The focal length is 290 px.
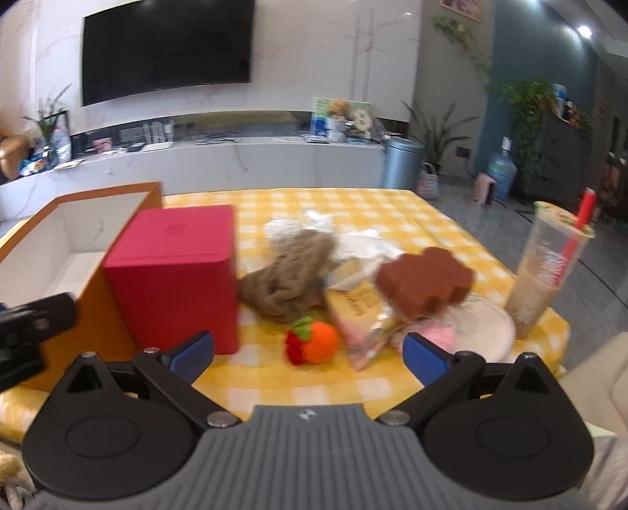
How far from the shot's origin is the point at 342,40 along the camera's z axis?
147.5 centimetres

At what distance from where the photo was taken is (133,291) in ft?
0.720

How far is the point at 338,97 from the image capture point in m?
1.703

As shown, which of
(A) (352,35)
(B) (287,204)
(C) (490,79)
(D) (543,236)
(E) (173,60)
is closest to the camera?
(D) (543,236)

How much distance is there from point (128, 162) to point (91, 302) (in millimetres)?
1670

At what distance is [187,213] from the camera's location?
0.285 metres

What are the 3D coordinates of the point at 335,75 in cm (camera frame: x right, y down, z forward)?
(16.6, -122.9, 161.5)

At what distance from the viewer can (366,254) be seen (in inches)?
15.39

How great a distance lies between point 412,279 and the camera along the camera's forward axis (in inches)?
10.72

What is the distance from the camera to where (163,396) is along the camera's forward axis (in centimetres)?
6.3

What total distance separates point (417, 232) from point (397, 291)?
299 millimetres

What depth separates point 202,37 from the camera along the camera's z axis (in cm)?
123.6

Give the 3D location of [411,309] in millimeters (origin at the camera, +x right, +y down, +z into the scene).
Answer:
(93, 40, 258)

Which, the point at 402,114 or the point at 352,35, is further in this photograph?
the point at 402,114

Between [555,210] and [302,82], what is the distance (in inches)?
69.87

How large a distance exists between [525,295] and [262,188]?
1.612 meters

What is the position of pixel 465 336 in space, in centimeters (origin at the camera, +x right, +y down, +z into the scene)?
(18.5, 8.5, 30.9)

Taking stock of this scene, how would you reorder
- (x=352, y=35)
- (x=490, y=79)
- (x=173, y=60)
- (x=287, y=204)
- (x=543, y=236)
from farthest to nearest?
(x=490, y=79) → (x=352, y=35) → (x=173, y=60) → (x=287, y=204) → (x=543, y=236)

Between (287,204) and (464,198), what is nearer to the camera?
(287,204)

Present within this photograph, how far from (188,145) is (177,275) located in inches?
63.03

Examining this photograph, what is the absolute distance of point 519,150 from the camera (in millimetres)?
2007

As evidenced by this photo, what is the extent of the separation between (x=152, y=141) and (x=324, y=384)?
1.887 meters

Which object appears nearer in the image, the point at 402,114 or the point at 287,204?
the point at 287,204
